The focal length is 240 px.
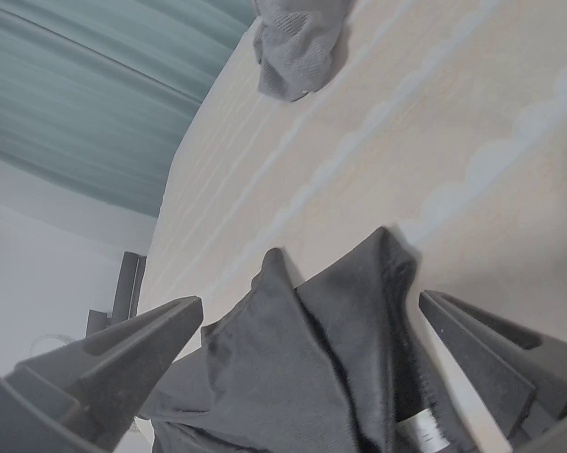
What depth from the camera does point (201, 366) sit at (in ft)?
0.84

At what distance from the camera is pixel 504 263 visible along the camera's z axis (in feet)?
0.23

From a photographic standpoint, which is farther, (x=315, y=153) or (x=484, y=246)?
(x=315, y=153)

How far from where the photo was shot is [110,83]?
1.19m

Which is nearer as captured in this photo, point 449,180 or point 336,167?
point 449,180

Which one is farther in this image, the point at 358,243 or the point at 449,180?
the point at 358,243

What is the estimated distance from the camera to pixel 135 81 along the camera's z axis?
1218 millimetres

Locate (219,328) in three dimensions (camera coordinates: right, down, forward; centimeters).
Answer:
(-6.6, 10.7, 23.9)

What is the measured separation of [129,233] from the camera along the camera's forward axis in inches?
90.24

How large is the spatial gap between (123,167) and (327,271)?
7.519 feet

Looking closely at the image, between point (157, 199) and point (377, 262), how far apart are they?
2.54 m

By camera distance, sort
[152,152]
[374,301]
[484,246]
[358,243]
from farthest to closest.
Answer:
[152,152]
[358,243]
[374,301]
[484,246]

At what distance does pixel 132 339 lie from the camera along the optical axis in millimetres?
60

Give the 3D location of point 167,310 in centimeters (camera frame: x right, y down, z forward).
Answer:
(-4.2, 3.1, 8.2)

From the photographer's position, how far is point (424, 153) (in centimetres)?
10.6

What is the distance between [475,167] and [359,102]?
0.10 meters

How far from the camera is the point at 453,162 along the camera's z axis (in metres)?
0.09

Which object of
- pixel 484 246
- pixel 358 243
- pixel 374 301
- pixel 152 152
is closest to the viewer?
pixel 484 246

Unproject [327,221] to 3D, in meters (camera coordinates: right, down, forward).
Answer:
(0.030, -0.003, 0.157)

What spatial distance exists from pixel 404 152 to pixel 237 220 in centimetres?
21.0

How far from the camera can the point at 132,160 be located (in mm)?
1781

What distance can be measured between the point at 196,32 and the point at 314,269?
4.847 feet

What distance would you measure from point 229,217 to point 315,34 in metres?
0.23
